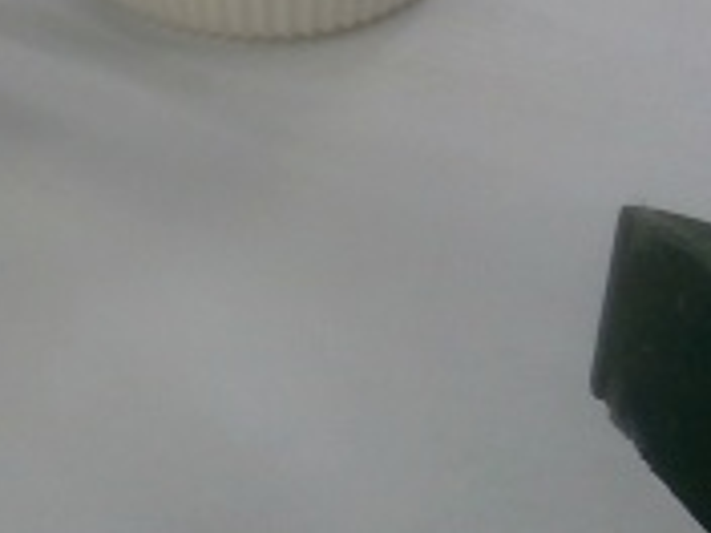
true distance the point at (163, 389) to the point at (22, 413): 31 mm
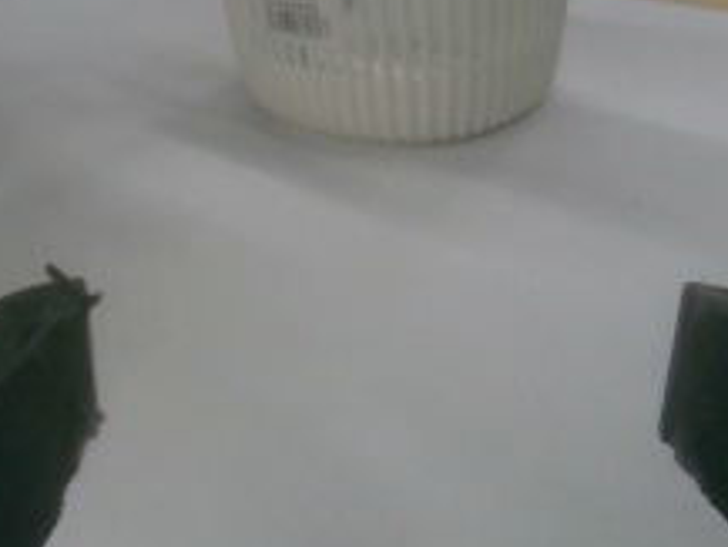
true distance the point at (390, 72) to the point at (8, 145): 176 mm
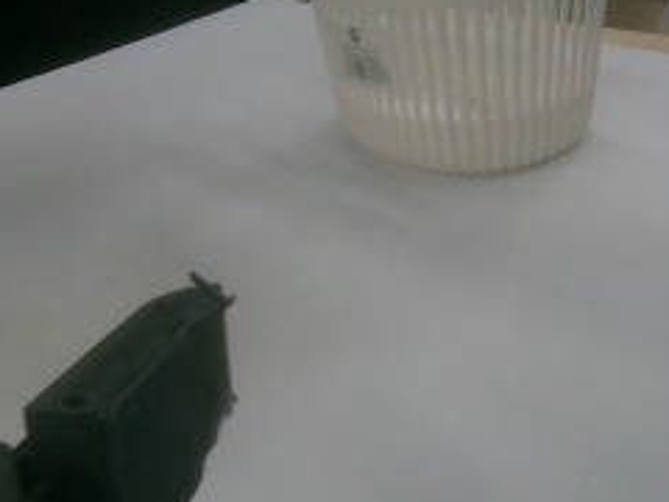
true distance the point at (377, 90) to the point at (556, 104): 85 mm
